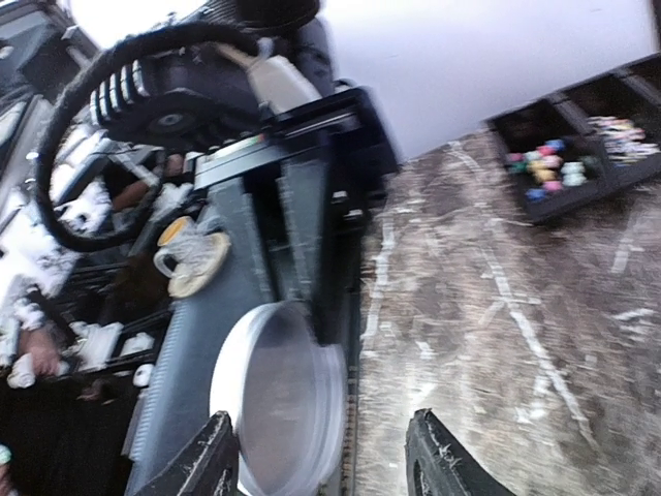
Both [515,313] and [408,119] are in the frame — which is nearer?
[515,313]

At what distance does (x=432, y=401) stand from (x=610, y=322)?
8.09 inches

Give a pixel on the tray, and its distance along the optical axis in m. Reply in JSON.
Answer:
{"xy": [558, 171], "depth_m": 0.403}

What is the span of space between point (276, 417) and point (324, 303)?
0.164 ft

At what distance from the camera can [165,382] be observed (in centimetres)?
63.4

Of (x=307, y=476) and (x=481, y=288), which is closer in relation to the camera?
(x=307, y=476)

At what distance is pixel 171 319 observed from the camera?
787 millimetres

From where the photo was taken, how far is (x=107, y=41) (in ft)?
1.768

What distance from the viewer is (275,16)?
0.152 m

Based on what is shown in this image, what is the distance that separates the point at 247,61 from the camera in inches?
4.24

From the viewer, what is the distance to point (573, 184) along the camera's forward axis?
0.368 metres

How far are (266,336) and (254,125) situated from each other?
7.5 cm

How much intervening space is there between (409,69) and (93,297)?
346.1 cm

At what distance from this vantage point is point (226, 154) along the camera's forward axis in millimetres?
157

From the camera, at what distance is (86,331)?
899mm

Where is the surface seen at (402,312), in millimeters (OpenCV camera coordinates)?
(104, 81, 437)

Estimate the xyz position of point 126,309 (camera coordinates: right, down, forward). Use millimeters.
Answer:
(-1575, 492, 2553)
